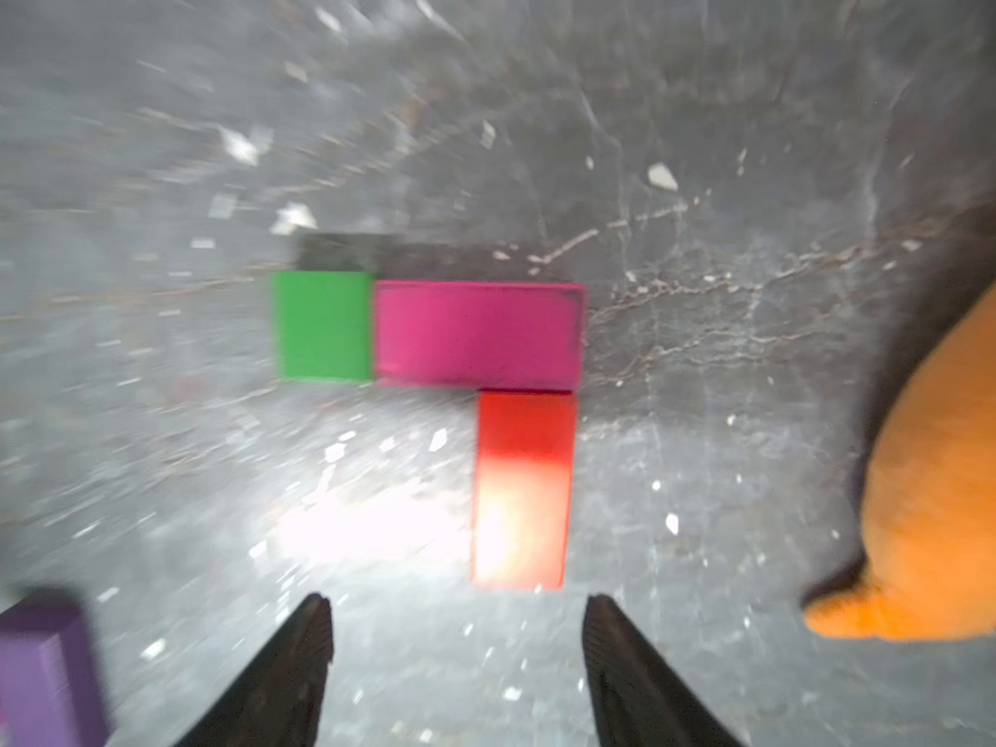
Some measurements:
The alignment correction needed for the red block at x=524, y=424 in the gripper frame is 1.6 cm to the right and 2.0 cm up.
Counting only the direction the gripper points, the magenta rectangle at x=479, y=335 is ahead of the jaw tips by 4.8 cm.
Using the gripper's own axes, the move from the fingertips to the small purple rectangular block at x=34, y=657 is 15.8 cm to the left, 6.7 cm down and 2.9 cm forward.
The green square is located 7.8 cm from the end effector's fingertips.
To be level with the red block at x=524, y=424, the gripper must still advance 4.2 cm.
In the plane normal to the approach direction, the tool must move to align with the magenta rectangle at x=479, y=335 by 0.2 cm to the right and 4.4 cm up.
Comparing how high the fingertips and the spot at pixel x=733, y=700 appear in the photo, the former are higher.
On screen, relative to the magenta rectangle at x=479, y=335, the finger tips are lower.
